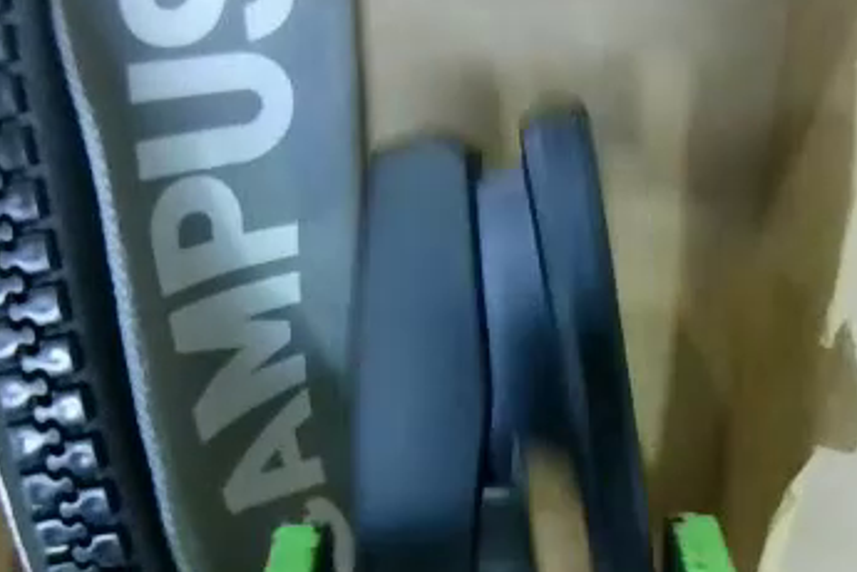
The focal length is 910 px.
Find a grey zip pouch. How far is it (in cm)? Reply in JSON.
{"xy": [192, 108], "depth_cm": 16.6}
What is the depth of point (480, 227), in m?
0.158
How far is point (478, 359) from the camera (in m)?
0.155
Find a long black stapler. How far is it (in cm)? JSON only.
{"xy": [413, 429], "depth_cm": 15.5}
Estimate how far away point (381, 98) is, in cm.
20.3
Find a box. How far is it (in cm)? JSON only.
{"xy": [843, 108], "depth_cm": 13.1}
